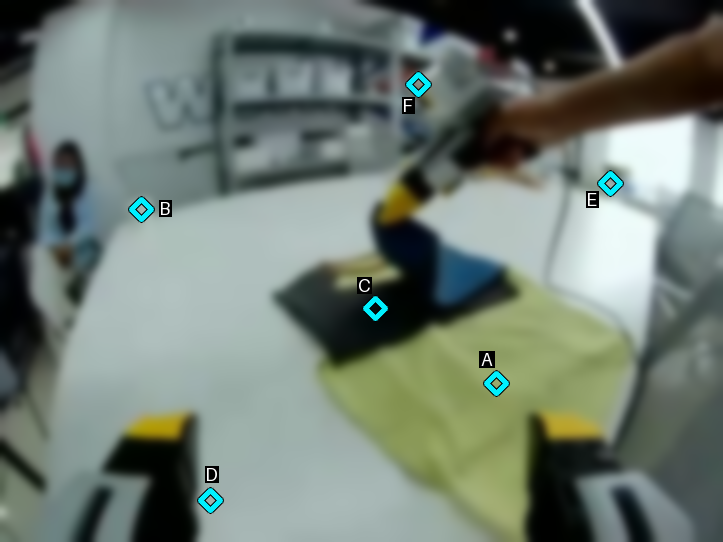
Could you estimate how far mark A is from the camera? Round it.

About 0.25 metres

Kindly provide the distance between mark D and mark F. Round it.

About 0.39 metres

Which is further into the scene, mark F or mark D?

Mark F

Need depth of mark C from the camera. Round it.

About 0.36 metres

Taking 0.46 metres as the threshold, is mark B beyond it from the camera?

Yes

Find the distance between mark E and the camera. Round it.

About 2.52 metres

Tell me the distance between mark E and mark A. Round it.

About 3.76 metres

